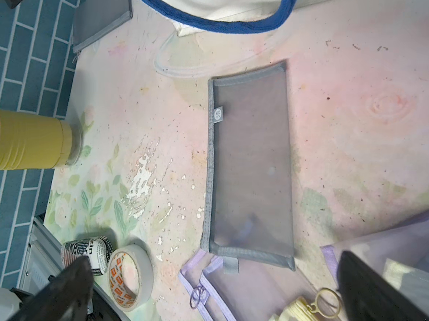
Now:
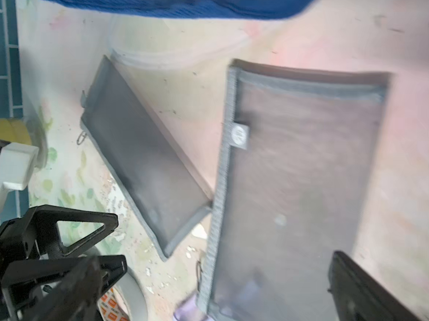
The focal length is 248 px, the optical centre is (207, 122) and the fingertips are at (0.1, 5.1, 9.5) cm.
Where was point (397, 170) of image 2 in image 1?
[341, 125]
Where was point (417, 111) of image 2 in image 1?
[348, 89]
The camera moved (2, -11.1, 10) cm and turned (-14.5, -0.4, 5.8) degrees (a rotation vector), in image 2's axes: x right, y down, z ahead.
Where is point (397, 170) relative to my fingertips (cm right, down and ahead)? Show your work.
Same point in image 1: (341, 125)
Lens distortion: small
With the camera's turn undone = (341, 125) rotated by (14.5, 0.4, -5.8) degrees = (345, 47)
Shift in y = 47 - 170 = -123 px
Pixels from centre = 47 - 122 = -75 px
Depth = (focal length * move down - pixels from centre * move ahead) / shift = (248 * (-11.1) - (-75) * 10) / (-123) = (-2752.8 - (-750)) / (-123) = -2002.8 / (-123) = 16.3 cm
Right of the camera ~ 12.5 cm
Down from the camera ~ 3.0 cm
From the fingertips = (right, down, depth) - fingertips = (12.5, 3.0, 16.3) - (0.1, 5.1, 9.5) = (12.4, -2.1, 6.8) cm
If I closed now, would that point be between the fingertips? no
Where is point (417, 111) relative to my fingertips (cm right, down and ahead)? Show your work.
Same point in image 1: (348, 89)
Lens distortion: small
With the camera's turn undone = (348, 89) rotated by (14.5, 0.4, -5.8) degrees = (354, 5)
Shift in y = 5 - 111 = -106 px
Pixels from centre = 5 - 122 = -117 px
Depth = (focal length * move down - pixels from centre * move ahead) / shift = (248 * (-11.1) - (-117) * 10) / (-106) = (-2752.8 - (-1170)) / (-106) = -1582.8 / (-106) = 14.9 cm
Right of the camera = (x - centre x) * depth / focal length = (417 - 207) * 14.9 / 248 = 12.6 cm
Down from the camera = (y - centre y) * depth / focal length = (111 - 122) * 14.9 / 248 = -0.7 cm
From the fingertips = (right, down, depth) - fingertips = (12.6, -0.7, 14.9) - (0.1, 5.1, 9.5) = (12.5, -5.8, 5.4) cm
If I closed now, would that point be between the fingertips? no
